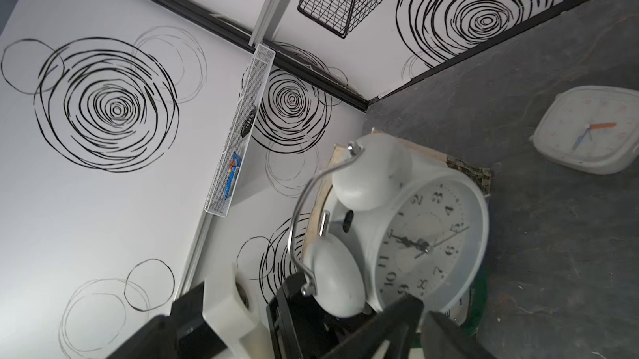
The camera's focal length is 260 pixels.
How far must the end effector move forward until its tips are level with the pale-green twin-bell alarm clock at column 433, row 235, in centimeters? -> Around 8.1 cm.
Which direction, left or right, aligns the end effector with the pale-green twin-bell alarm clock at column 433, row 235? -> Right.
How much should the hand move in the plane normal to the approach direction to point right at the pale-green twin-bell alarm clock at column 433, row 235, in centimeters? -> 9.0 cm right; 2.5 cm down.
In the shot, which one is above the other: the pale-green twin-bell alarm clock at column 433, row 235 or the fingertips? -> The pale-green twin-bell alarm clock at column 433, row 235.
